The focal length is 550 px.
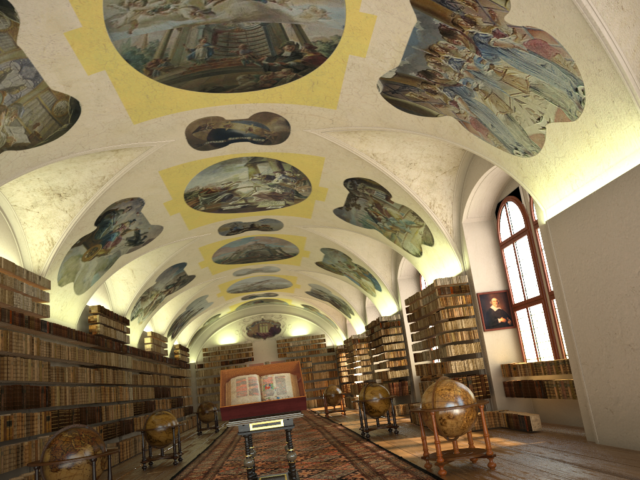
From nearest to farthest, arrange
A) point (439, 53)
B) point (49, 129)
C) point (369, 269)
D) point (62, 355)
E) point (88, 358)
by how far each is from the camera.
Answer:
point (439, 53), point (49, 129), point (62, 355), point (88, 358), point (369, 269)

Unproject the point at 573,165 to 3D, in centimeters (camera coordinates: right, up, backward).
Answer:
(417, 140, -911)

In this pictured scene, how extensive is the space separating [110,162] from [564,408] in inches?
457

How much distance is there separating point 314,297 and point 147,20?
26565 millimetres

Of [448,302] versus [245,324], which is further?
[245,324]

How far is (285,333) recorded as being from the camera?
129 feet

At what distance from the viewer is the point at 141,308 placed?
22.9m

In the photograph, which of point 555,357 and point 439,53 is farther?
point 555,357

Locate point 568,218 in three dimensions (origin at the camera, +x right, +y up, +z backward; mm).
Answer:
(4312, 567, -9617)

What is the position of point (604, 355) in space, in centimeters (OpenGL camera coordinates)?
(461, -169, -898)

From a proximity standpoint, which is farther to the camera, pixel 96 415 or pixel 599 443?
pixel 96 415

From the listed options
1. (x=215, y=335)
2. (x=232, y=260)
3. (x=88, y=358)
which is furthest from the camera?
(x=215, y=335)

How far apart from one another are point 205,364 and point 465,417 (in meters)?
31.0

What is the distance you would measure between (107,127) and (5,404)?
18.8 feet

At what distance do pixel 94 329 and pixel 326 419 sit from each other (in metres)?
11.1

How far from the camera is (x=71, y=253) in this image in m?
14.5

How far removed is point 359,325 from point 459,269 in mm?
17113

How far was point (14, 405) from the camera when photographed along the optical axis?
1103 cm

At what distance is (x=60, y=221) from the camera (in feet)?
44.1

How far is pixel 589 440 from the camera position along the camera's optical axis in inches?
387

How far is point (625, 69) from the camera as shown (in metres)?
7.28

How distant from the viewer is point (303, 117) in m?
12.4

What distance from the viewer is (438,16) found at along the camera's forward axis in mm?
8436
